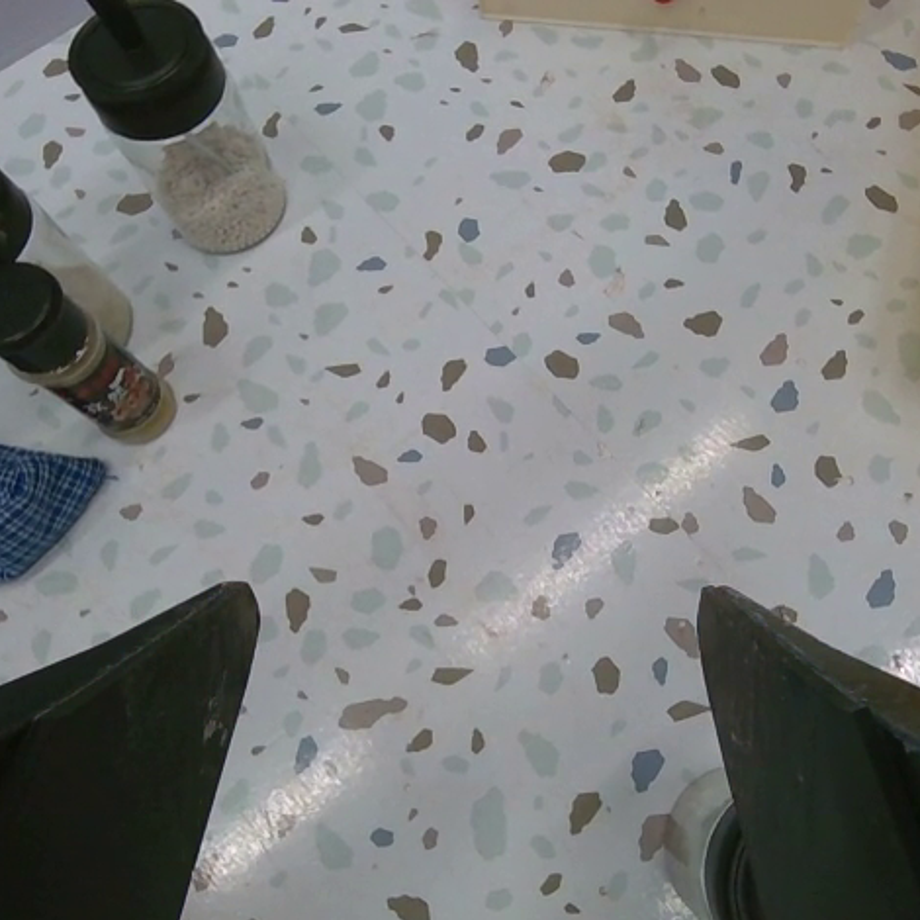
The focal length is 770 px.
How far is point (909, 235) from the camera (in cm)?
40.9
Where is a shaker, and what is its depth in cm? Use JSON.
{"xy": [145, 63], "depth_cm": 33.0}
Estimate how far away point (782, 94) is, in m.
0.445
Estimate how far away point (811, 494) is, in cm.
36.4
